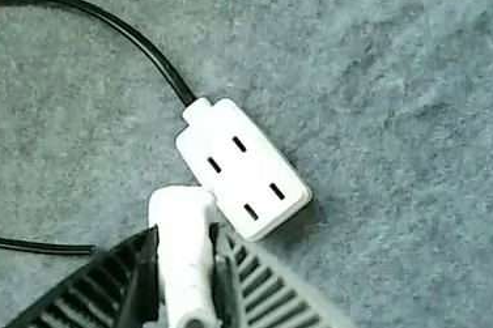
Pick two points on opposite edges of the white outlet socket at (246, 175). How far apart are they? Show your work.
Actual size ≈ 5.5 cm
Edges: (191, 107), (283, 222)
Size in the image = √((283 - 191)² + (222 - 107)²) = 147 px
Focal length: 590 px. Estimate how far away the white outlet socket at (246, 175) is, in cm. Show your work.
Distance from the camera = focal length · actual size / size in the image = 590 · 5.5 / 147 = 22.1 cm
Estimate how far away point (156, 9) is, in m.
0.242
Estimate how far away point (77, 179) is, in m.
0.256
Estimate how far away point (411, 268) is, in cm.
21.4
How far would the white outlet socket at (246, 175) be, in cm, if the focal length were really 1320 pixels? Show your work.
Distance from the camera = focal length · actual size / size in the image = 1320 · 5.5 / 147 = 49.4 cm
